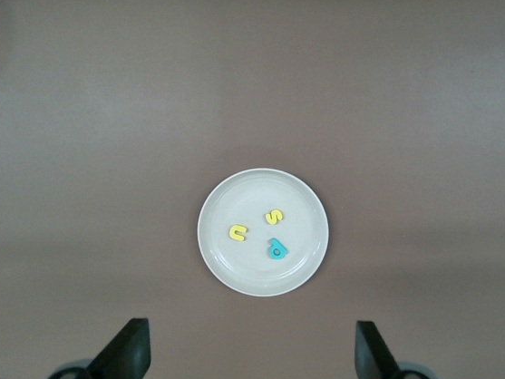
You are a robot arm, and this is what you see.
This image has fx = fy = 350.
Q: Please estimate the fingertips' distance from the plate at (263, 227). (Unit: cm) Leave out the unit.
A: 38.5
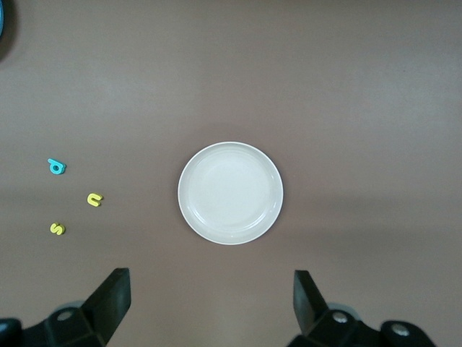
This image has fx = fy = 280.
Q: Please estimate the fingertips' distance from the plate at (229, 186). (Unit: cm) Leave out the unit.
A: 38.1
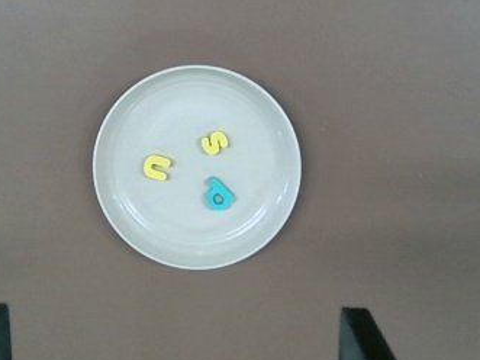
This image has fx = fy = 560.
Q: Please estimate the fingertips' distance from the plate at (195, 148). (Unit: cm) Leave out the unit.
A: 38.8
